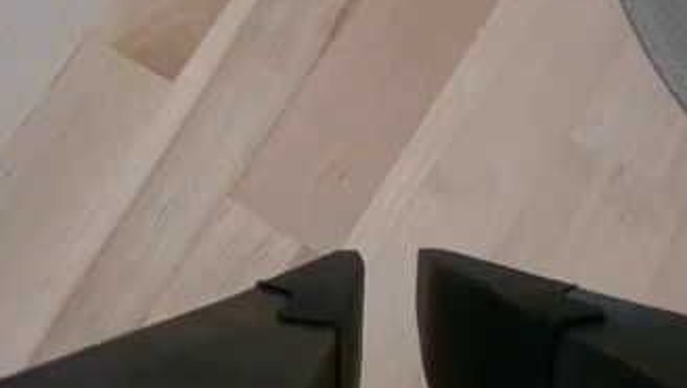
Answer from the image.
Guess how far the spot at column 109, row 122 is from the lens. Use a full sentence.
The distance between the lens and the spot at column 109, row 122 is 26.8 centimetres.
What is the depth value of the spot at column 409, row 80? Use a full sentence.
Relative to the camera, the spot at column 409, row 80 sits at a depth of 25.7 centimetres.
Work out how far the spot at column 78, row 149 is from the camera's viewpoint. Use a full sentence.
The distance from the camera to the spot at column 78, row 149 comes out to 26.6 centimetres.
Estimate depth: the spot at column 671, row 189. Use a full sentence.
The spot at column 671, row 189 is at a depth of 23.3 centimetres.
What's the z-distance of the spot at column 671, row 217 from the camera? Use a full sentence.
The spot at column 671, row 217 sits 23.1 centimetres from the camera.
Determine the distance from the spot at column 109, row 122 to the spot at column 564, row 116. Use a full sentence.
Taking depth into account, the spot at column 109, row 122 and the spot at column 564, row 116 are 17.4 centimetres apart.
Tell me the distance between the camera and the spot at column 503, row 76. Use a full sentence.
In camera coordinates, the spot at column 503, row 76 has a depth of 25.3 centimetres.
Are the camera and the spot at column 564, row 116 less than 47 centimetres apart?
yep
